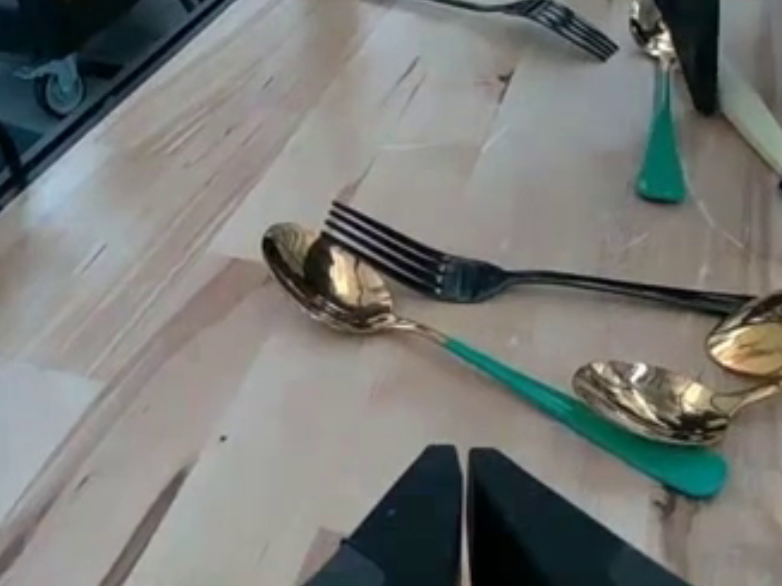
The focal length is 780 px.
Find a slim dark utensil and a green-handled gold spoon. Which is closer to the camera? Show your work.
Slim dark utensil: at (536, 8), depth ≈ 44.6 cm
Green-handled gold spoon: at (335, 288), depth ≈ 27.2 cm
Compare the depths: 27.2 < 44.6
Closer: green-handled gold spoon
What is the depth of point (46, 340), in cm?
27.3
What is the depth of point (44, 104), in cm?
179.8
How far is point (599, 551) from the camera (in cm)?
7.4
